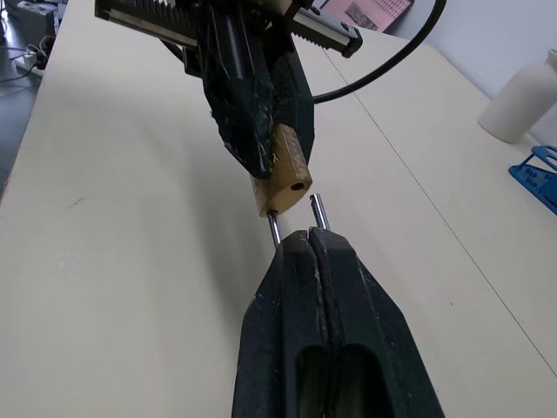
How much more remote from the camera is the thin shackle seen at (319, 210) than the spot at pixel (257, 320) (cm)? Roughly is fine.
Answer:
6 cm
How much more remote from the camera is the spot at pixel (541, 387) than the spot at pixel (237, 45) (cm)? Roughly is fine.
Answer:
13 cm
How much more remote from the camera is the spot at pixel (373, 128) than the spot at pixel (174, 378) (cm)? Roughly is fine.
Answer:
25 cm
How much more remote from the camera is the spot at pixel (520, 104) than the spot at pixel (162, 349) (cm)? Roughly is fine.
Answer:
33 cm
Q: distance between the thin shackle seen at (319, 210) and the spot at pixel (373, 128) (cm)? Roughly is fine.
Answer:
34 cm
